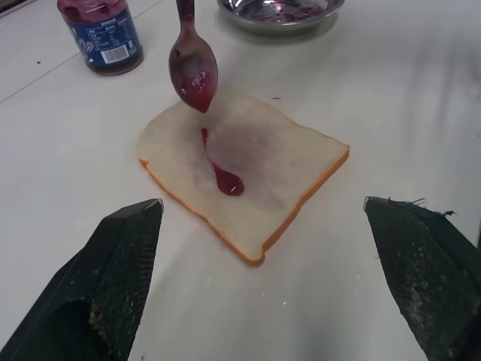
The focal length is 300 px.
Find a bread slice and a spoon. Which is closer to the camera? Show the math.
Bread slice: pixel (255, 162), depth ~ 20.9 cm
Spoon: pixel (194, 74), depth ~ 17.1 cm
Compare the depths: 17.1 < 20.9
Closer to the camera: spoon
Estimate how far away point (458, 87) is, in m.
0.259
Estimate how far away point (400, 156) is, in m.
0.218
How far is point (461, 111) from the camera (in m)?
0.241
